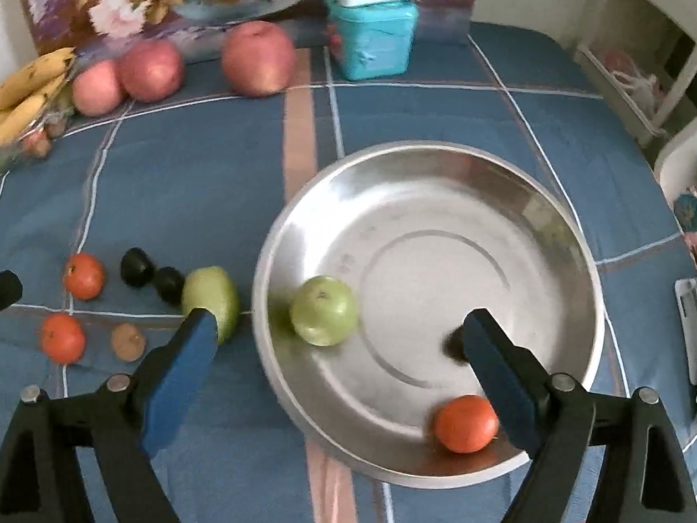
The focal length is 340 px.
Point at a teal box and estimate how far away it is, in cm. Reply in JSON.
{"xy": [373, 39], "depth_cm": 28.9}
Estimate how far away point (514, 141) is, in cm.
29.0
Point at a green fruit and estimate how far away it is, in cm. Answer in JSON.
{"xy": [324, 309], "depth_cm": 16.9}
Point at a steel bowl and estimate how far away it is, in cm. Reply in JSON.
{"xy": [545, 199], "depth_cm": 22.0}
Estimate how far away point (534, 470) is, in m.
0.043
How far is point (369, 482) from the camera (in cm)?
15.7
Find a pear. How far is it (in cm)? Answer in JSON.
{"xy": [212, 297], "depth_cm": 18.6}
